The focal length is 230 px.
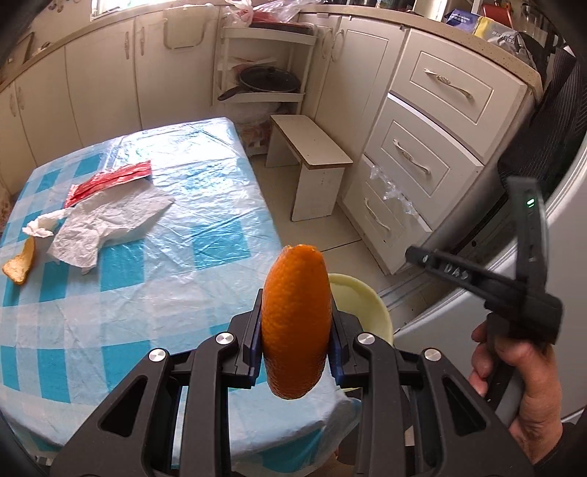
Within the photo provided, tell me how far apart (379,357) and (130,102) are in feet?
3.847

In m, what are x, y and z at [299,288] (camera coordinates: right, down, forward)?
(0.003, 0.017, 0.076)

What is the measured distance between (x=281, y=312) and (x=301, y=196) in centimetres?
67.8

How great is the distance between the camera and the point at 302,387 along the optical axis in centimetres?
8.8

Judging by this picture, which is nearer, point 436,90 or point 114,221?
point 114,221

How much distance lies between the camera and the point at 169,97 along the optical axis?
2.513 feet

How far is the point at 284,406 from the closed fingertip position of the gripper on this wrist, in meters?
0.087

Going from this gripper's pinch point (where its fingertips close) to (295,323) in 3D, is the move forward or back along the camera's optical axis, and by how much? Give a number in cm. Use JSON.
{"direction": "back", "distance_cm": 5.4}

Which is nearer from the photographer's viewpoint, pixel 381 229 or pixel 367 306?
pixel 367 306

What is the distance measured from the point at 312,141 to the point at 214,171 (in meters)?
0.519

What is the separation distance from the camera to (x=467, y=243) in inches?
31.65

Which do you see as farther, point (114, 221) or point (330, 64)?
point (330, 64)

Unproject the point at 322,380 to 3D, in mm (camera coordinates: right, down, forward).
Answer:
(23, 108, 148)

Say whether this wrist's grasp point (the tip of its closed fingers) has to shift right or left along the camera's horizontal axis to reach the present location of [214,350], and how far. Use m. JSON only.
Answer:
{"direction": "left", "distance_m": 0.027}

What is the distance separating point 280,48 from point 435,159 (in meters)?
0.859

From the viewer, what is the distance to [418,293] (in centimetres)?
71.9

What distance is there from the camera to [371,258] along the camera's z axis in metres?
0.773

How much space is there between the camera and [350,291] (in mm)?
424

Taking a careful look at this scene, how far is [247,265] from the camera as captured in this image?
20.4 cm

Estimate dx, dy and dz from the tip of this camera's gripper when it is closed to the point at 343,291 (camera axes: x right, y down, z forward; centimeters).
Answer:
(10.1, 7.0, 30.2)

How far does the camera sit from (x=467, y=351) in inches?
11.56

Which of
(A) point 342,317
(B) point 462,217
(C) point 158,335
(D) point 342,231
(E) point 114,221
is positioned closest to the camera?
(A) point 342,317

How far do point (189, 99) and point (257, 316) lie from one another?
1096 millimetres

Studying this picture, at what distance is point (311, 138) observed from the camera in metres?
0.724

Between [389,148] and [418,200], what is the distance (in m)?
0.164

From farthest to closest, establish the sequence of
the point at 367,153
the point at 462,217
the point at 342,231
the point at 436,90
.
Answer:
the point at 342,231, the point at 367,153, the point at 462,217, the point at 436,90

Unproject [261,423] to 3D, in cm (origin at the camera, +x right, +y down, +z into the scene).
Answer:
(-2.2, 13.2, 12.0)
